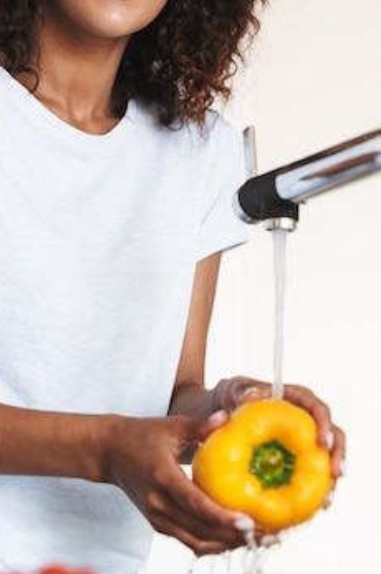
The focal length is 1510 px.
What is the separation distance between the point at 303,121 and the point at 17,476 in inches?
81.4

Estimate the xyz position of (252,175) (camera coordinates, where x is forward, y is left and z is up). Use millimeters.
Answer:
(1335, -55, 99)

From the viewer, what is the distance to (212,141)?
1861mm

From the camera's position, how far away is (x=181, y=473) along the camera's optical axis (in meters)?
1.18

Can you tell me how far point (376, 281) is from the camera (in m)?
3.57

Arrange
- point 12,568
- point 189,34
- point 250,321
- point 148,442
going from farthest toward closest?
1. point 250,321
2. point 189,34
3. point 12,568
4. point 148,442

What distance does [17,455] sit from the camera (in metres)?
1.33

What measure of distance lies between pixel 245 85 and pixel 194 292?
4.90 ft

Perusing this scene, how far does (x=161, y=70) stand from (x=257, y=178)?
676mm

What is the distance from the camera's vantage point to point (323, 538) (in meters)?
3.38

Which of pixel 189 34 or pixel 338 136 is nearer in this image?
pixel 189 34

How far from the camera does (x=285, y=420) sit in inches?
49.6

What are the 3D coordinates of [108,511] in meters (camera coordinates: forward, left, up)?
(1.62, 0.09, -0.24)

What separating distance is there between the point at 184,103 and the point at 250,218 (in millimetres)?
611

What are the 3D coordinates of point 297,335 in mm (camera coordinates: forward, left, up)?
(3449, -243, -111)

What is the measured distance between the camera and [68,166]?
1691mm

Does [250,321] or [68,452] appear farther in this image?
[250,321]

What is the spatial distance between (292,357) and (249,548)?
2.21 metres

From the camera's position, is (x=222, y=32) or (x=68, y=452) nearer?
(x=68, y=452)

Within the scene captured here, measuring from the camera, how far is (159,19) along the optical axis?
1955mm

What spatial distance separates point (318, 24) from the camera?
3557 mm

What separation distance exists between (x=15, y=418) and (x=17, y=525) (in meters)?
0.29

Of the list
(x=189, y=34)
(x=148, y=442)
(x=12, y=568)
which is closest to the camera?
(x=148, y=442)
